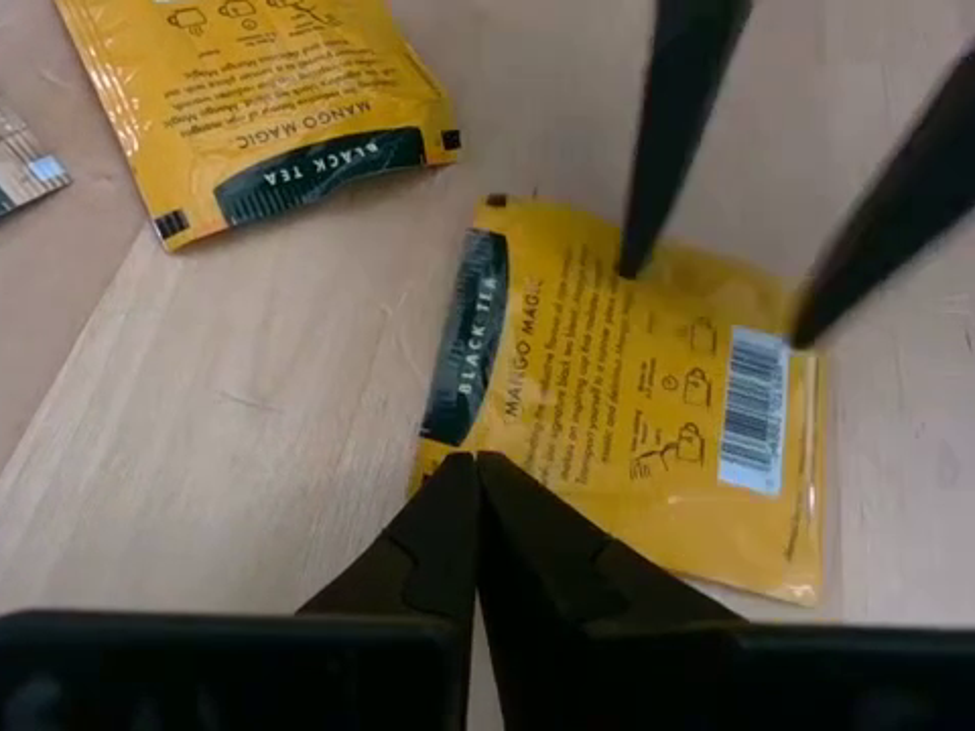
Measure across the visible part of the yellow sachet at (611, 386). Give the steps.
Actual size ~ 7.2 cm
Edge pixels: (446, 333), (823, 454)
Size in pixels = sqrt((823 - 446)**2 + (454 - 333)**2) = 396 px
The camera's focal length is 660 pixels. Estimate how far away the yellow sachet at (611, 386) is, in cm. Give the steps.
Distance from the camera = focal length * actual size / size in pixels = 660 * 7.2 / 396 = 12.0 cm
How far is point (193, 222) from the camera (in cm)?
10.3
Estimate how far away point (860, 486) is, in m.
0.115
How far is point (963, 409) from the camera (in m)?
0.129
